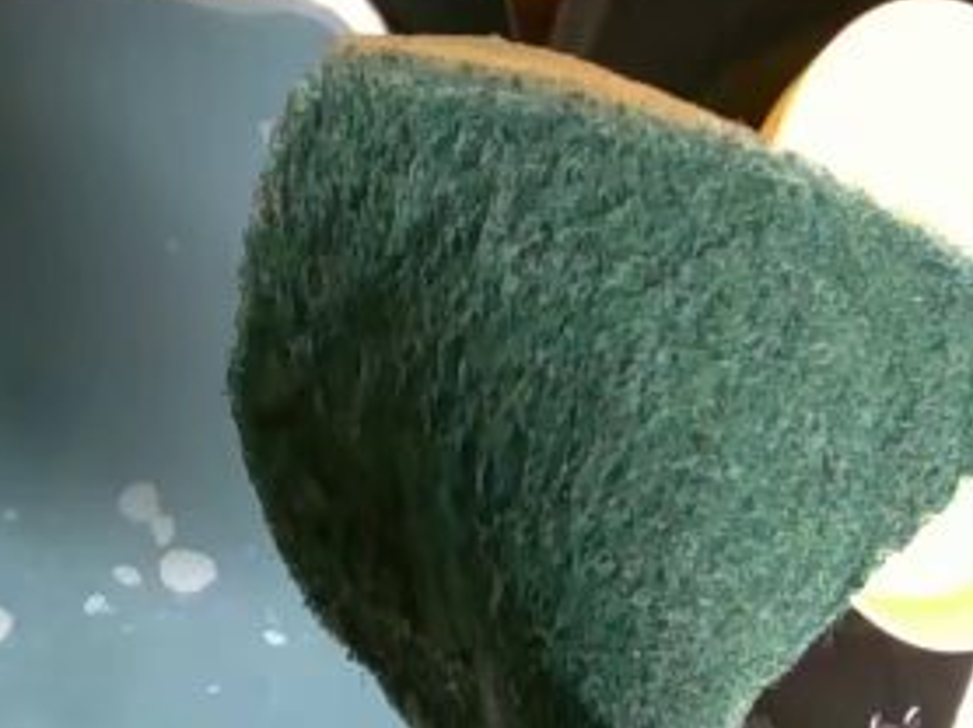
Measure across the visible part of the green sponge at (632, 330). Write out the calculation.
Physical span ≈ 5.3 cm
Opposite edges: (326, 621), (806, 165)
Span in pixels = √((806 - 326)² + (621 - 165)²) = 662 px
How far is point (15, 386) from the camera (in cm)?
19.2
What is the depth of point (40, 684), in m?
0.19
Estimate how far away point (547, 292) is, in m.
0.08
